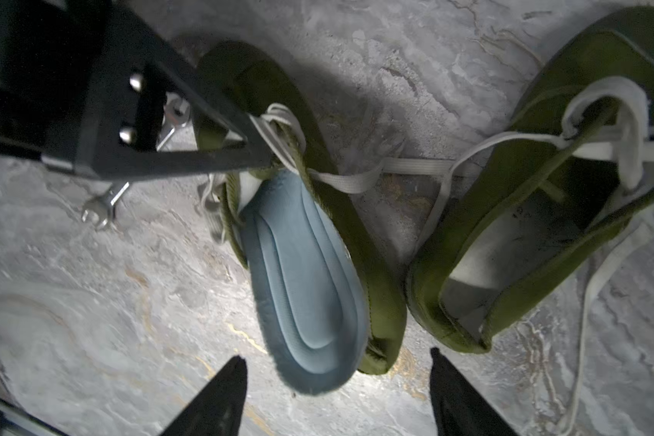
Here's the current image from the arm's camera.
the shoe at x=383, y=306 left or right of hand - Right.
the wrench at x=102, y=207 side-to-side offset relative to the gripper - 233 millimeters to the left.
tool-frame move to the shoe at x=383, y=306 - 29 millimeters to the right; 39 millimeters down; 74 millimeters forward.
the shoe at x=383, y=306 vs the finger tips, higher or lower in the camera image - Higher.
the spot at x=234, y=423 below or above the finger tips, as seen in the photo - Below.
